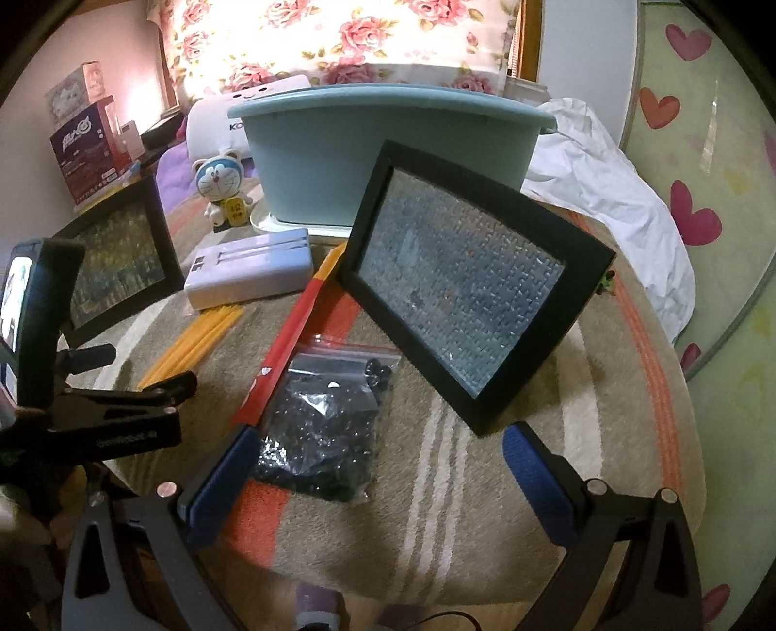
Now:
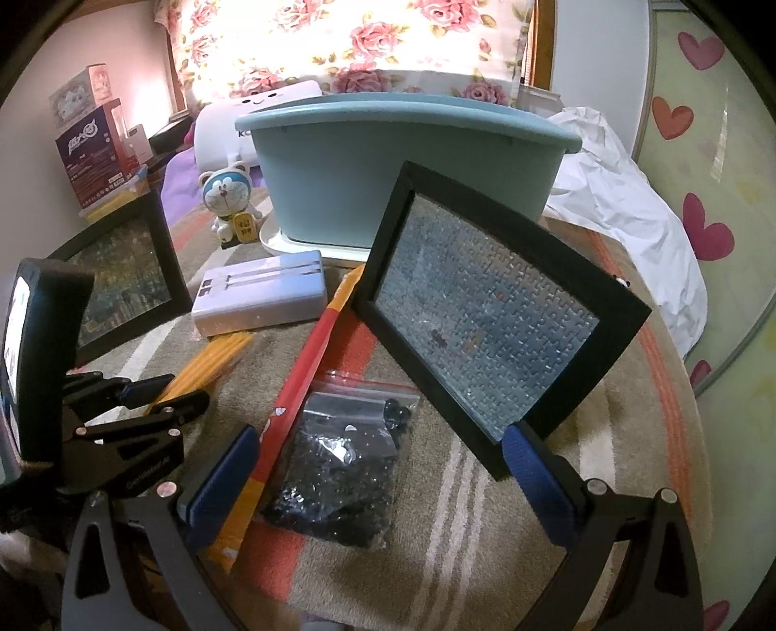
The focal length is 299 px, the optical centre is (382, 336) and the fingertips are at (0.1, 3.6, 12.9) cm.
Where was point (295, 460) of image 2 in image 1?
[279, 415]
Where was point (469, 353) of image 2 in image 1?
[445, 311]
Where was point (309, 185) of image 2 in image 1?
[297, 168]
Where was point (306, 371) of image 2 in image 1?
[290, 336]
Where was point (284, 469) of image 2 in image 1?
[269, 424]
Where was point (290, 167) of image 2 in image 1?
[280, 153]
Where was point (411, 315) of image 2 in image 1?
[391, 281]
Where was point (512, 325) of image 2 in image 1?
[484, 279]
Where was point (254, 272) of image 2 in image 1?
[244, 248]
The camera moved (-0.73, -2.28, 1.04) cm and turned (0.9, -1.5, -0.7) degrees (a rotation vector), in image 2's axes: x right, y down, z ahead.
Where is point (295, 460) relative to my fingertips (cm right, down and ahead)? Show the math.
In image 1: (279, 415)
Lens distortion: too large to triangulate
Depth ≈ 16.4 cm
Right of the camera ≈ -5.3 cm
Down from the camera ≈ 7.5 cm
From the fingertips = (right, down, depth) − fingertips = (-5.3, 7.5, 16.4) − (0.1, 3.6, 12.9) = (-5.4, 3.9, 3.5) cm
Is that point where the fingertips would close? no
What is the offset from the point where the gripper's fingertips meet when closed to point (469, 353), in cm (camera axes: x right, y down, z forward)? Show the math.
In image 1: (445, 311)
Lens distortion: small
Without the rotation = (445, 311) rotated by (-0.9, 1.5, 0.7) degrees = (453, 316)
Shift in y = 316 − 353 = -37 px
Pixels from centre = 316 − 336 = -20 px
Depth = (focal length × move down − pixels from centre × move ahead) ÷ shift = (299 × (-2.28) − (-20) × 1.04) ÷ (-37) = (-681.72 − (-20.8)) ÷ (-37) = -660.92 ÷ (-37) = 17.9 cm
Right of the camera ≈ 5.4 cm
Down from the camera ≈ 1.1 cm
From the fingertips = (right, down, depth) − fingertips = (5.4, 1.1, 17.9) − (0.1, 3.6, 12.9) = (5.3, -2.5, 5.0) cm
Is that point where the fingertips would close? no
